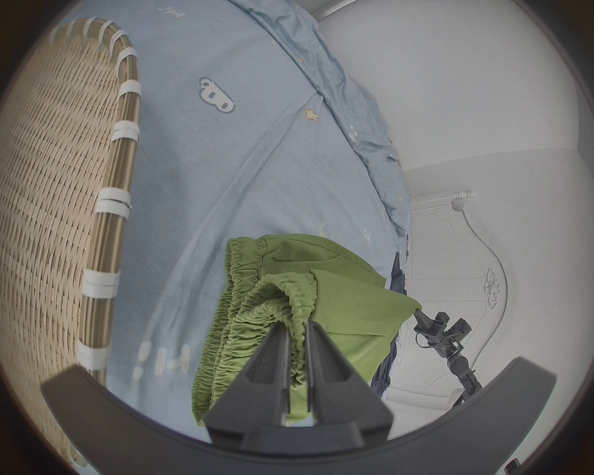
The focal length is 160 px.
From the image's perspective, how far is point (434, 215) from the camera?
3.125 ft

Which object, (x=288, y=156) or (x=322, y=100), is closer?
(x=288, y=156)

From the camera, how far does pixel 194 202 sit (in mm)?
115

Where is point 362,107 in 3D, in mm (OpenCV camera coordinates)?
(194, -383, 370)

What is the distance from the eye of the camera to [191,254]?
10.8 centimetres

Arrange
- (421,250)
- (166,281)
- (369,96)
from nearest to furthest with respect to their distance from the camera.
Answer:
(166,281) → (369,96) → (421,250)

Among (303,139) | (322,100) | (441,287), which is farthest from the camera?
(441,287)

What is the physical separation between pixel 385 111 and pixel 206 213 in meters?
1.564

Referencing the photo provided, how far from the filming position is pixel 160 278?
0.294ft

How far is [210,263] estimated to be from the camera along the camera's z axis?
0.401 feet

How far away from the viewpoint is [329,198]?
27.2 cm

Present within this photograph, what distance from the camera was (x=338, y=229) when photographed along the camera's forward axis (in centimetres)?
28.6

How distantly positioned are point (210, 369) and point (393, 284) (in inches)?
26.17

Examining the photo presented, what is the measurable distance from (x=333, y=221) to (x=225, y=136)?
0.207 meters

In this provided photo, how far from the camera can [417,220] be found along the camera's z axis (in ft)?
3.368

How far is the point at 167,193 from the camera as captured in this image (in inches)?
3.93

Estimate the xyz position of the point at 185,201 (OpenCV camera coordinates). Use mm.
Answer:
(-88, -29, 109)

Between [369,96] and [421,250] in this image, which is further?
[421,250]

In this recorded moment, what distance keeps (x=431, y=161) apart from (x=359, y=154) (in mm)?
1482

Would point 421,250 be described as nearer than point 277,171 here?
No

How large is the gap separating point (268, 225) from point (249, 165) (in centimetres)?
6.7

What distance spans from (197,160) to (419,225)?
1.325 metres

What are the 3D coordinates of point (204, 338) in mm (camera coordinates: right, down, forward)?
(-76, 84, 108)
